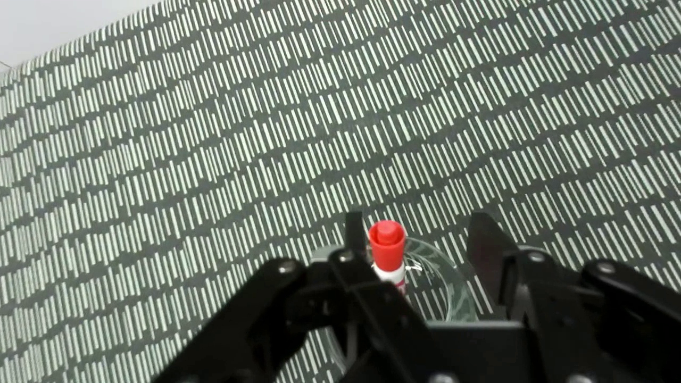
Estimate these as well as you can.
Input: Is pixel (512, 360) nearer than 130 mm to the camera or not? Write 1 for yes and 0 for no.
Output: 1
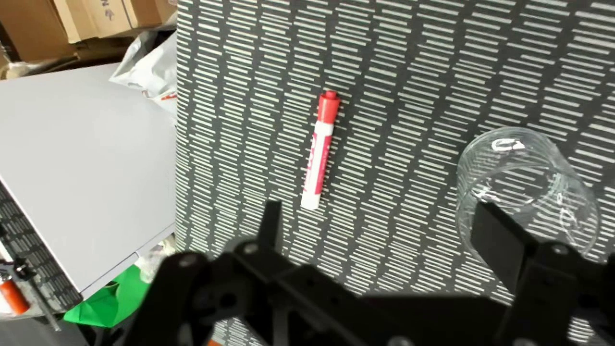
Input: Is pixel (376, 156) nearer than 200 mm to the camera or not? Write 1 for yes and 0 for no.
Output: 0
